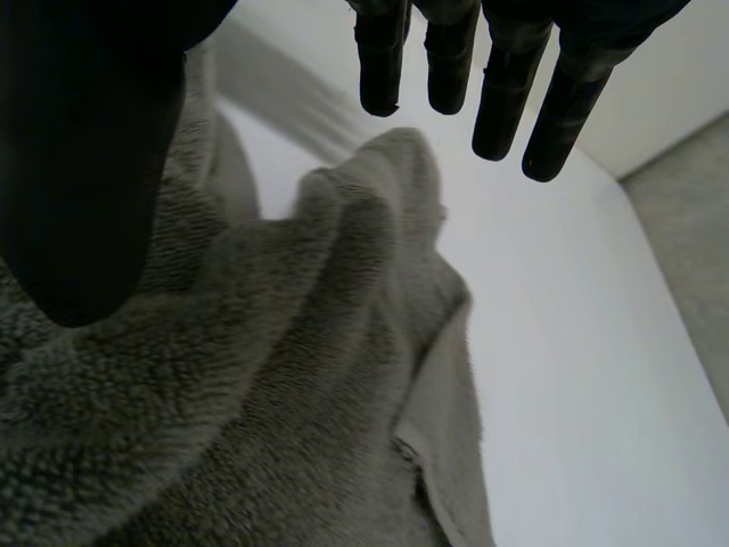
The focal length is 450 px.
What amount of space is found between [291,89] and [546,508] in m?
0.342

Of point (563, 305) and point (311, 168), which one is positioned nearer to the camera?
point (311, 168)

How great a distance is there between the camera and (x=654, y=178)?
0.774m

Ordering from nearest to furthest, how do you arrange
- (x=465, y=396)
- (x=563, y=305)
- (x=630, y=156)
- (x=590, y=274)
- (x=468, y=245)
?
(x=465, y=396) < (x=468, y=245) < (x=563, y=305) < (x=590, y=274) < (x=630, y=156)

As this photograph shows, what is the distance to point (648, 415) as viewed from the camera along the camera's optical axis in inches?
17.45

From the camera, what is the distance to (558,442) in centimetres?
33.2

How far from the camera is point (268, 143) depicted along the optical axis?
28.9 cm

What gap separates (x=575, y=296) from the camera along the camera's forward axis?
1.532 ft

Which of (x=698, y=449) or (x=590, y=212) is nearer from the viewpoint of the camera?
(x=698, y=449)

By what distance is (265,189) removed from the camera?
0.877 feet

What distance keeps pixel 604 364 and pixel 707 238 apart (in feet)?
1.263

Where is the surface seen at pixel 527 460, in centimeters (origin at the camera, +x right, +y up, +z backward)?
(11.4, -13.0, -30.3)

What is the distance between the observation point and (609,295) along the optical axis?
528 millimetres

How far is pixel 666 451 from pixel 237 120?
0.485 metres

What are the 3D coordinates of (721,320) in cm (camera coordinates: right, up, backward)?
(49.2, -6.9, -60.5)

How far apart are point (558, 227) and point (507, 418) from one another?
0.300 meters

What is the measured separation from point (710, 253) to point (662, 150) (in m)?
0.213

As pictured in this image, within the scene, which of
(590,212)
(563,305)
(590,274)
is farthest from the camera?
(590,212)

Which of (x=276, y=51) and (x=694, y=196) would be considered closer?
(x=276, y=51)

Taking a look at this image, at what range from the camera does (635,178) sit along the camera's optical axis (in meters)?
0.803

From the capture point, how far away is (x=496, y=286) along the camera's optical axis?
0.380m

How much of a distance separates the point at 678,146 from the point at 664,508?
24.55 inches

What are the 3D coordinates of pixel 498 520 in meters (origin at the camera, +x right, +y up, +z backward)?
(0.081, -0.147, -0.261)
